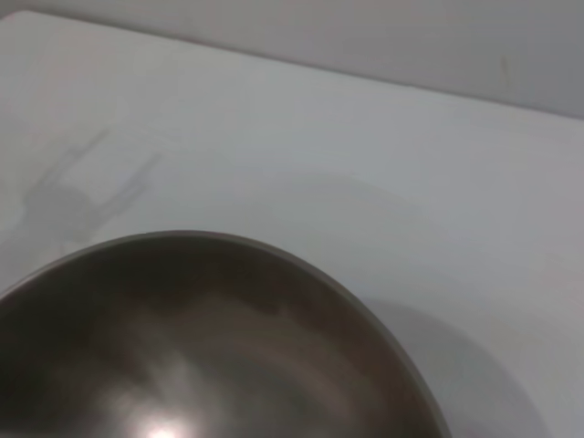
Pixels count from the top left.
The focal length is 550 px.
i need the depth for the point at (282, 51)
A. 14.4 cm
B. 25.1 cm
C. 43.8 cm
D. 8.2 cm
C.

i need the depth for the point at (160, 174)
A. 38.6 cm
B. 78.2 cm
A.

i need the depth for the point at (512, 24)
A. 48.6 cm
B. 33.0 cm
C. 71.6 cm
B.

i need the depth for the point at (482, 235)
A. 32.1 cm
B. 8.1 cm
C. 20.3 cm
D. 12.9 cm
A.

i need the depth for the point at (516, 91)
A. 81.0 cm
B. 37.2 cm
B.

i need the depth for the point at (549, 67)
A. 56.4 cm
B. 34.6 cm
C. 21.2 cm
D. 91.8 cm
B.

